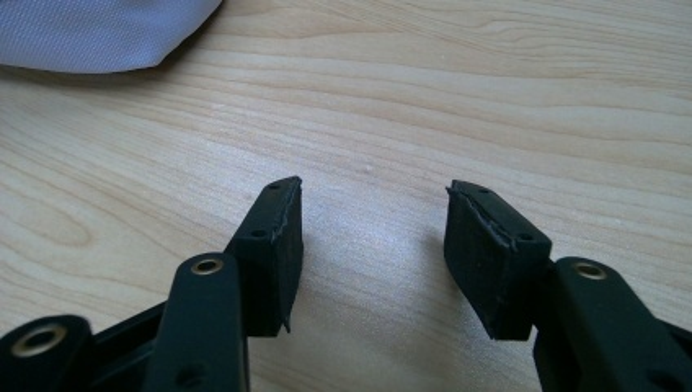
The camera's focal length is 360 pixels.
Q: the depth at point <431, 187>? No need to be exact. Tell me briefly.
A: Maybe 122 millimeters.
Q: Give me the range from the camera to point <418, 355>. No need to be exact. Tell me briefly.
A: 96 millimeters.
Q: Quick one: depth of point <257, 64>? No need to be exact. Tell me briefly.
A: The depth is 151 millimeters.
Q: Estimate the distance from the camera to point <681, 240>. No need to be exact. Tell me briefly.
A: About 114 millimeters from the camera.
Q: Judging from the image, how far is point <257, 64> from point <354, 154>? No need to be exact. Tell me briefly.
A: Roughly 62 millimeters in a straight line.
Q: Is point <358, 317> farther from the camera than point <599, 85>? (yes/no)
A: No.
Q: How far apart are point <431, 187> and point <599, 85> in real space, point to point? No need to be exact. Tell me briefly.
A: Just about 92 millimeters.
